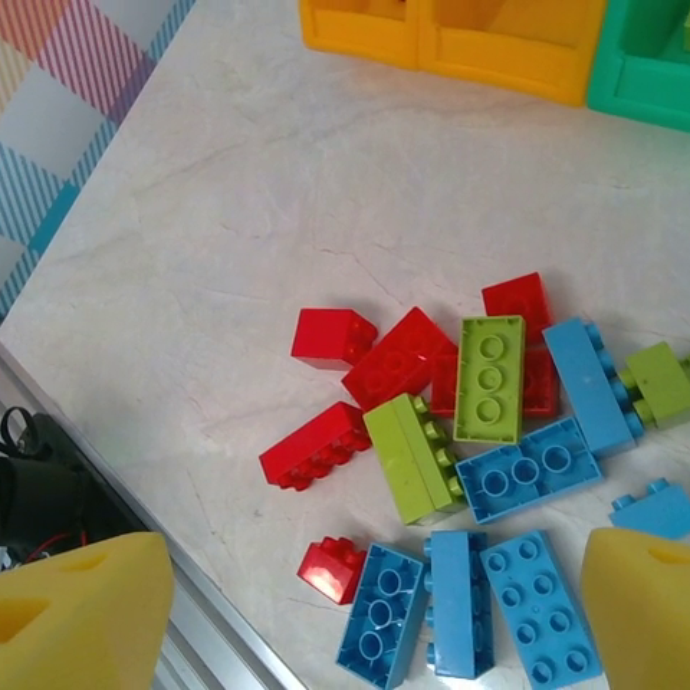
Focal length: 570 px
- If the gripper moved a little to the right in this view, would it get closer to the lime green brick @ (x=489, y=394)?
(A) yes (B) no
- (A)
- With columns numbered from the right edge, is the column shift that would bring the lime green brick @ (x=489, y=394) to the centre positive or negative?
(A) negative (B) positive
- (B)
